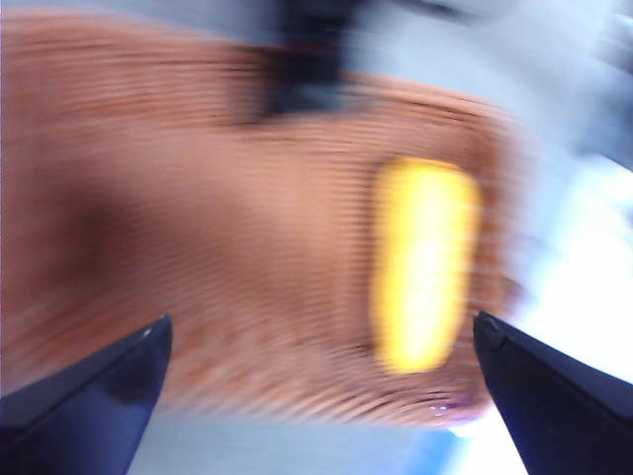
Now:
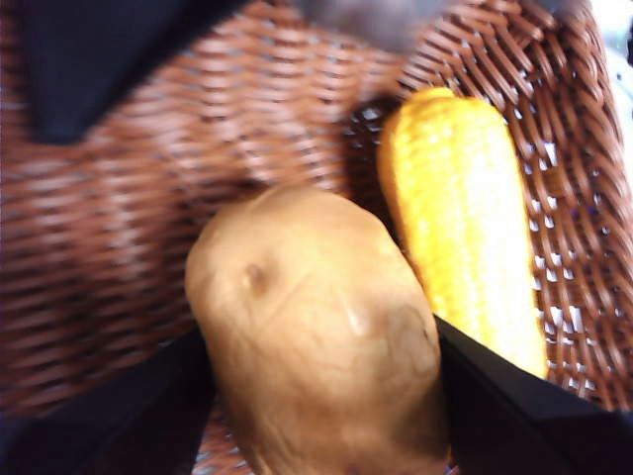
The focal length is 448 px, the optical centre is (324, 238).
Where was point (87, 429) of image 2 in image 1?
on the gripper
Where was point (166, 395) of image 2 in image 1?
on the gripper
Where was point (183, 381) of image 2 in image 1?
on the gripper
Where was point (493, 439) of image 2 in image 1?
on the gripper
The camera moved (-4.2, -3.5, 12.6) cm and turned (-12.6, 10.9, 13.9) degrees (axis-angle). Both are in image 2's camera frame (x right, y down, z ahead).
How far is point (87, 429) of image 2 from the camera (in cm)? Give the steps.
Same point in image 1: it moves with the camera, so can't triangulate
Depth ≈ 7.8 cm
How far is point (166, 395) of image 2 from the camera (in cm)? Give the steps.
Same point in image 1: it moves with the camera, so can't triangulate
Depth ≈ 9.8 cm
